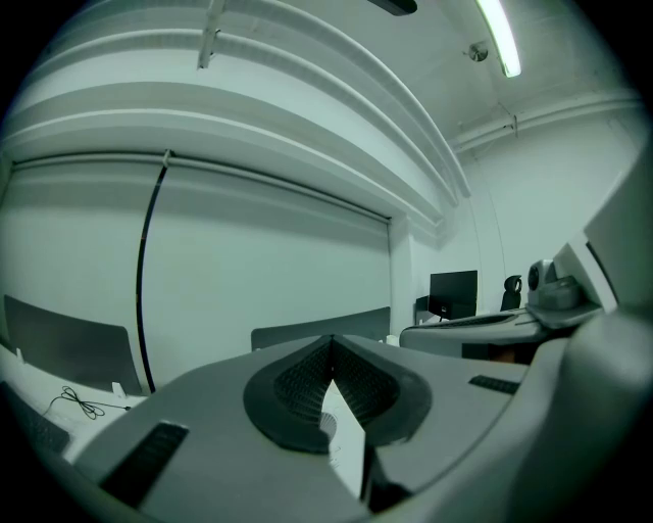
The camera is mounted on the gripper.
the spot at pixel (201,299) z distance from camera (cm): 56.7
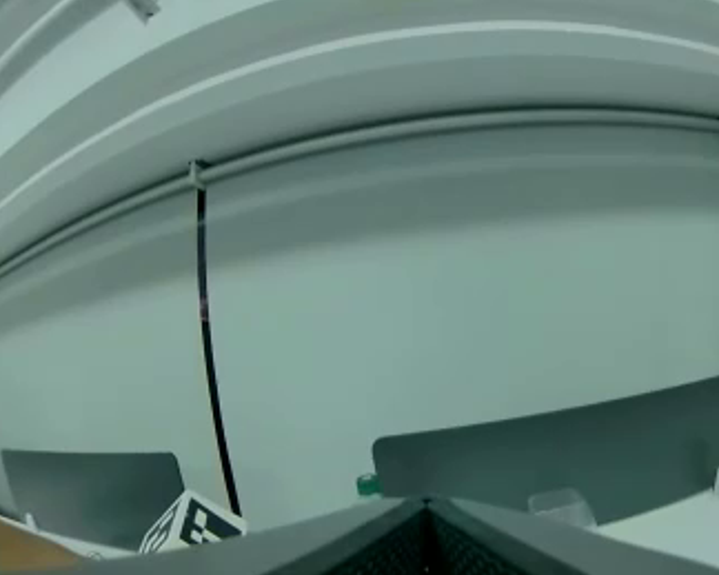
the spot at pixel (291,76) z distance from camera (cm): 78.0
